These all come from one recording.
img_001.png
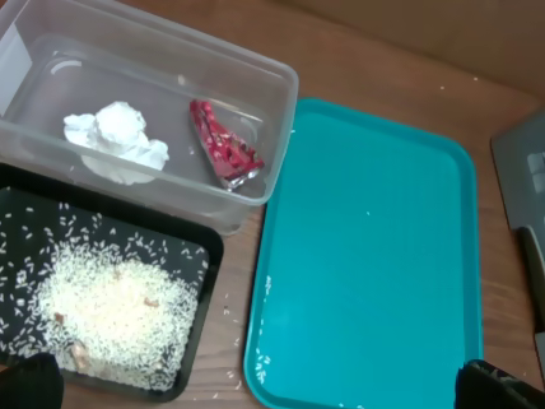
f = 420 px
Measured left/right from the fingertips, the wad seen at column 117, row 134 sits 0.16 m left.
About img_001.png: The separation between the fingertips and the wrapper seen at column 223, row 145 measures 0.44 m.
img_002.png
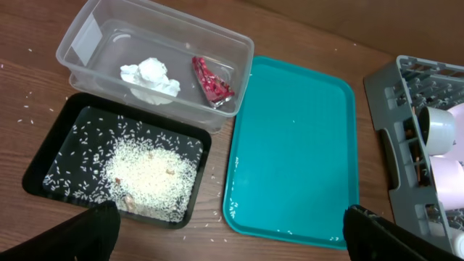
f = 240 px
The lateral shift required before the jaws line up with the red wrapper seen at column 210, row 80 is 0.05 m left.
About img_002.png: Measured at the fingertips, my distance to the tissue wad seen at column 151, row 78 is 0.43 m.
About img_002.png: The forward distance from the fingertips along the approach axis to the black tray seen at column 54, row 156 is 0.27 m.
